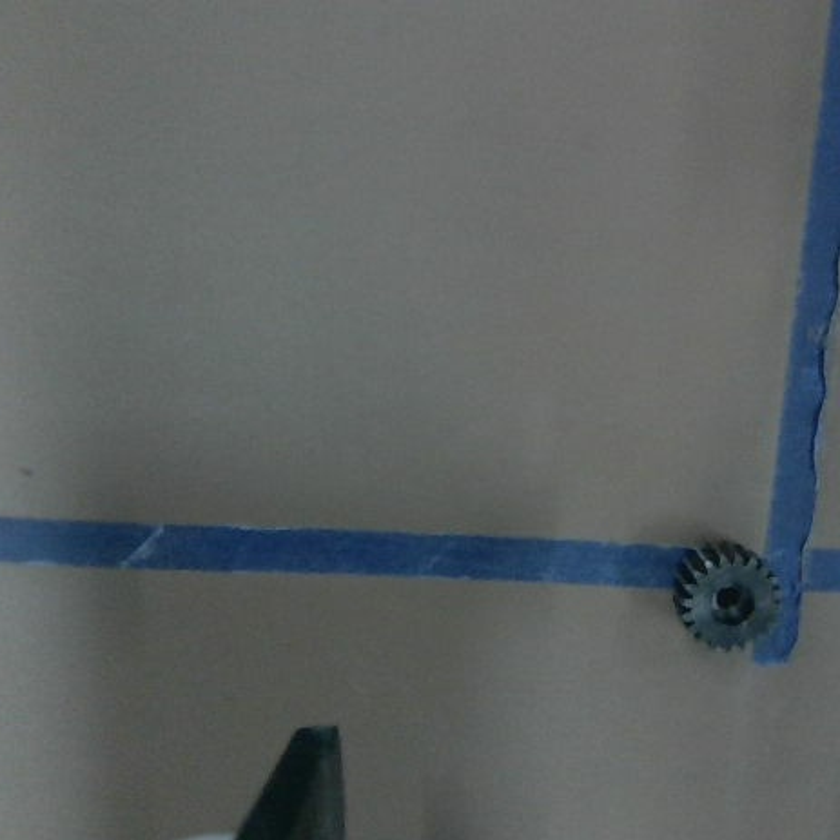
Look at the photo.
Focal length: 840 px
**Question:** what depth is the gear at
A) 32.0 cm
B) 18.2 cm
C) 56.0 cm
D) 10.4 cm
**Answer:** B) 18.2 cm

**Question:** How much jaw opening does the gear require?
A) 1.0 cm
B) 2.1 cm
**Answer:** B) 2.1 cm

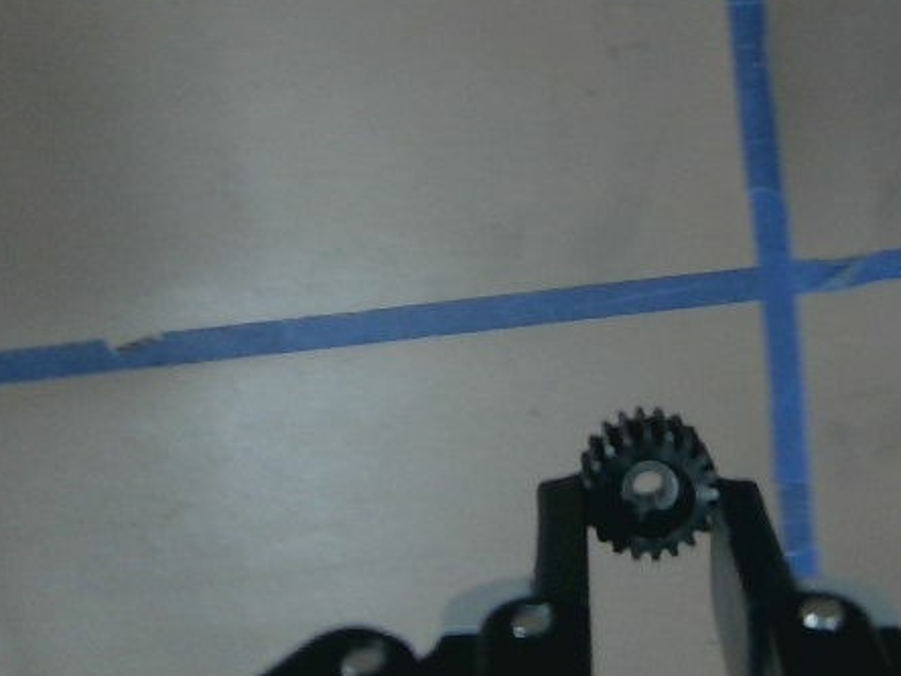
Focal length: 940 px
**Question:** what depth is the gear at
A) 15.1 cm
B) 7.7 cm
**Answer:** A) 15.1 cm

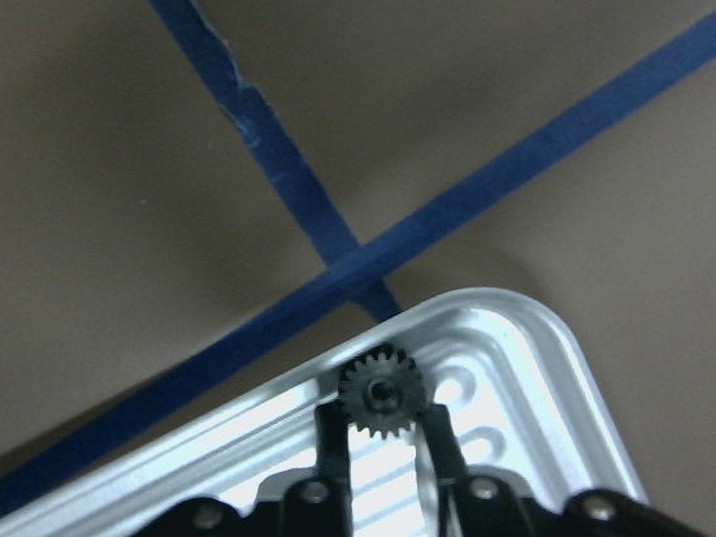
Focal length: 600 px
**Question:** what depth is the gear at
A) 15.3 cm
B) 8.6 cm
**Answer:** A) 15.3 cm

